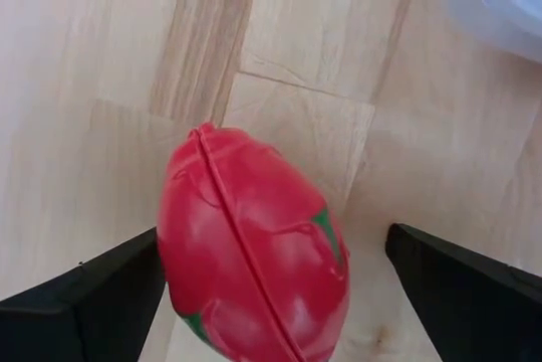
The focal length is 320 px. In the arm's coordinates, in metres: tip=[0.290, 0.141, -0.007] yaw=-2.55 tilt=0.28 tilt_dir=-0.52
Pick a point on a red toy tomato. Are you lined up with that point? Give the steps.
Red toy tomato: pixel (251, 272)
Going straight down, the gripper lands at: (281, 238)
Error right in the picture ≈ -0.004 m
Error up in the picture ≈ 0.004 m
Picture right, in the arm's axes = (cos(yaw), sin(yaw)) = (cos(-2.55), sin(-2.55)) = (-0.830, -0.558)
Picture up, in the arm's axes = (-sin(yaw), cos(yaw)) = (0.558, -0.830)
Move = error right × picture right + error up × picture up = -0.004 × (-0.830, -0.558) + 0.004 × (0.558, -0.830) = (0.006, -0.001) m
Goal = tip + move = (0.290, 0.141) + (0.006, -0.001) = (0.296, 0.140) m
Length of the move = √(0.006² + (-0.001)²) = 0.006 m
Lined up (within 0.02 m)? 0.006 < 0.02, so yes
